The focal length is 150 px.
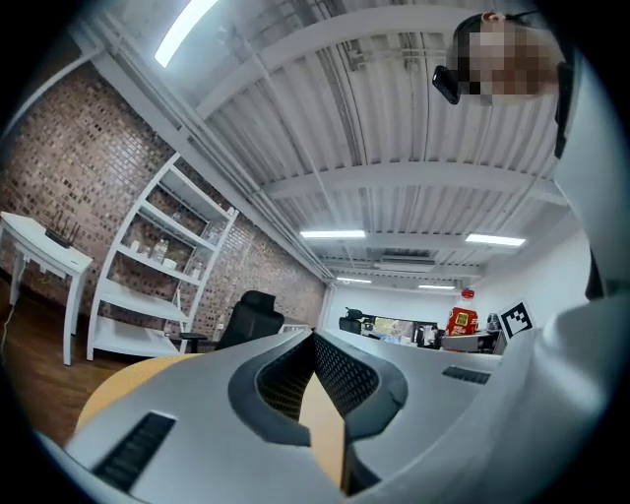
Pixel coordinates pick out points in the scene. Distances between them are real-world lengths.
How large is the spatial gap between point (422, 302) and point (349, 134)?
5.01m

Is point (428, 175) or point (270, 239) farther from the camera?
point (270, 239)

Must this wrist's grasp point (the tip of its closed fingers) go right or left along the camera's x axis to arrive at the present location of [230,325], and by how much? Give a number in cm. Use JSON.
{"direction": "left", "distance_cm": 69.2}

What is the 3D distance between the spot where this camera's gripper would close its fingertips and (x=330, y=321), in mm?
5394

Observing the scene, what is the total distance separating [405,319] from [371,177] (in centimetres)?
447.2

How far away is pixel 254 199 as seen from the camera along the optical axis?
226.2cm

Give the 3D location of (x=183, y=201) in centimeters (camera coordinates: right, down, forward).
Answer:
(-159.5, -60.9, 146.1)

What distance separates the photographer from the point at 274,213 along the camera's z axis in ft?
8.34

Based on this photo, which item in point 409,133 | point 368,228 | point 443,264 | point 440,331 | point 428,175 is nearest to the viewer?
point 409,133

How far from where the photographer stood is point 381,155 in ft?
4.90

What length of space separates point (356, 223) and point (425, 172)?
1.62 m

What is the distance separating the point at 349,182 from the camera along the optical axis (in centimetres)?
171.8

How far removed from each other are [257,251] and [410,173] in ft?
8.85

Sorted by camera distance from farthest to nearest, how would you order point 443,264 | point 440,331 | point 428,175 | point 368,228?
point 443,264 > point 368,228 > point 440,331 > point 428,175

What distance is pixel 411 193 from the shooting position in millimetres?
1832

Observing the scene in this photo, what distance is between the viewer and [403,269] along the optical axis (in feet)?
11.28

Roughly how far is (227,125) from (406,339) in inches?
151.19

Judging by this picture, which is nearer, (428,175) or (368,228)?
(428,175)

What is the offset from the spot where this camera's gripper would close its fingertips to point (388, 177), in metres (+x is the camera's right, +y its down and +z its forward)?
(0.869, -0.893, 1.403)

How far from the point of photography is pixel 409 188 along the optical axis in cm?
176.7

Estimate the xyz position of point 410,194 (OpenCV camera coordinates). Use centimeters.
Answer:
(142.5, -80.9, 185.2)

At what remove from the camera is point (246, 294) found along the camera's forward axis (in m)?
1.22

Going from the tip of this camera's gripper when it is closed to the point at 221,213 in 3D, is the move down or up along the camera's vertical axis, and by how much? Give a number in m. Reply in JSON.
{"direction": "up", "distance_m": 0.463}

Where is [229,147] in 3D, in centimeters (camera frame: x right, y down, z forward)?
(-122.7, -154.0, 179.4)

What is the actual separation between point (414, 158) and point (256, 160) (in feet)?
7.06

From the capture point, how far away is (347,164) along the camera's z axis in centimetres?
175.4

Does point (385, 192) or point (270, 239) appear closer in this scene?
point (385, 192)
